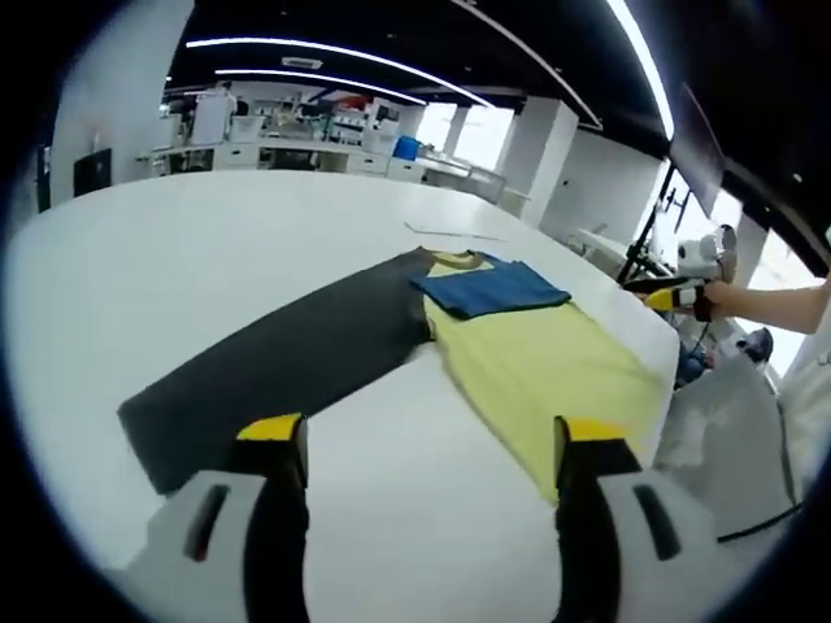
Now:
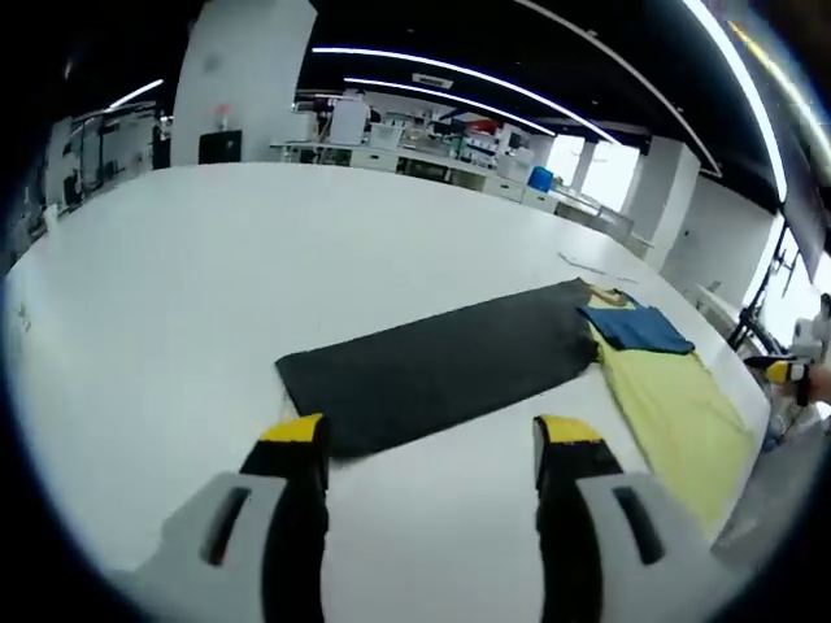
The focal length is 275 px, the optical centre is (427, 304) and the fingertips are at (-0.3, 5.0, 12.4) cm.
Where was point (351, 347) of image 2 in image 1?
[189, 368]
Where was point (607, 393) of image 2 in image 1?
[443, 375]
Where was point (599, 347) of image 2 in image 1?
[430, 324]
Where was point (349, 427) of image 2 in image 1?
[179, 460]
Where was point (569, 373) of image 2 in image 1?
[391, 360]
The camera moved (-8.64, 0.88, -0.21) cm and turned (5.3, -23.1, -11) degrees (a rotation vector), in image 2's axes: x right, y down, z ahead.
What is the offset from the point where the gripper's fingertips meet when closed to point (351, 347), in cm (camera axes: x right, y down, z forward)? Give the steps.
Same point in image 1: (189, 368)
Lens distortion: too large to triangulate
Depth ≈ 21.2 cm
Right of the camera ≈ -6.1 cm
Down from the camera ≈ 3.4 cm
From the fingertips = (right, down, depth) − fingertips = (-6.1, 3.4, 21.2) − (-0.3, 5.0, 12.4) = (-5.8, -1.6, 8.8) cm
Between the fingers? no
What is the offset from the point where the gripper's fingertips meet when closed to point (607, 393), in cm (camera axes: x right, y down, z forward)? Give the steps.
Same point in image 1: (443, 375)
Lens distortion: too large to triangulate
Depth ≈ 22.5 cm
Right of the camera ≈ 18.2 cm
Down from the camera ≈ 9.1 cm
From the fingertips = (right, down, depth) − fingertips = (18.2, 9.1, 22.5) − (-0.3, 5.0, 12.4) = (18.5, 4.1, 10.1) cm
Between the fingers? no
